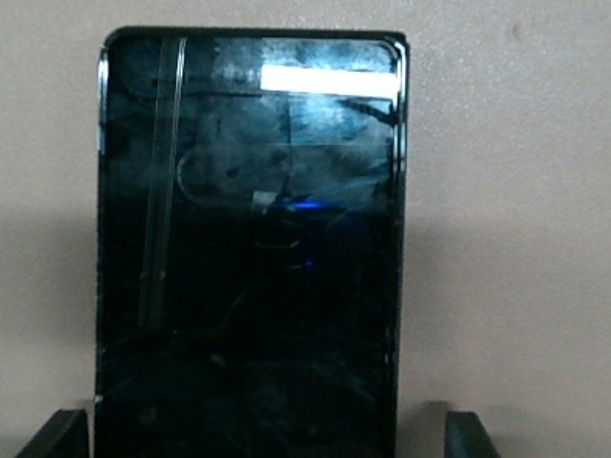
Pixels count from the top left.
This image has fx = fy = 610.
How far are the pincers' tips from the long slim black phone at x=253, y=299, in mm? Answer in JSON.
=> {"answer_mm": 48}
